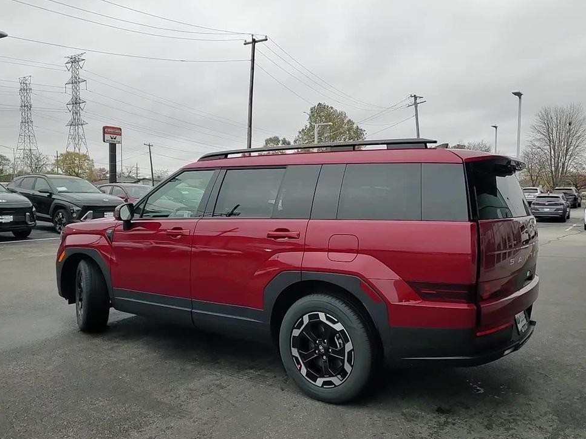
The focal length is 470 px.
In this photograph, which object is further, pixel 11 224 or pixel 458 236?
pixel 11 224

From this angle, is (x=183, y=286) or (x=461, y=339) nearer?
(x=461, y=339)

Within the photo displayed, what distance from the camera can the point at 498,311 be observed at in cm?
298

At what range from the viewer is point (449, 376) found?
376cm

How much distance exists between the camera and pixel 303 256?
130 inches

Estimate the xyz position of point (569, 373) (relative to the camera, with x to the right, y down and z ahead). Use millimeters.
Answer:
(2239, 1247, 3829)

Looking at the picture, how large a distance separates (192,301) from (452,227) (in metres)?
2.20

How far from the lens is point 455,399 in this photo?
3.34 m

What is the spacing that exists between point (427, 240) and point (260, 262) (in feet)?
4.07

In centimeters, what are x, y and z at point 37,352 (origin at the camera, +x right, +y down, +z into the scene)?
(-230, 120, 420)

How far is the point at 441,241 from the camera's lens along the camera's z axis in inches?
113

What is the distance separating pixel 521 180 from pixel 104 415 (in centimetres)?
7140

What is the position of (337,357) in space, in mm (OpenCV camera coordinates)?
(308, 945, 3222)

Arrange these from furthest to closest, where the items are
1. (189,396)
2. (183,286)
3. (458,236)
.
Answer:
1. (183,286)
2. (189,396)
3. (458,236)

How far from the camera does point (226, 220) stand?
3.80 metres

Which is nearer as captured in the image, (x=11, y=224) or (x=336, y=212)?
(x=336, y=212)

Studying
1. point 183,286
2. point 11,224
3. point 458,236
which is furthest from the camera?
point 11,224

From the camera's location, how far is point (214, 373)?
12.4 ft

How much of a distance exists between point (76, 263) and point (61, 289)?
32 centimetres

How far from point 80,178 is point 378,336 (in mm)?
13691

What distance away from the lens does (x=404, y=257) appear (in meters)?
2.96

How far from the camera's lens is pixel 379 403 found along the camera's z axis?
3.25 meters

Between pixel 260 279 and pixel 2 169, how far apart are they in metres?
66.1
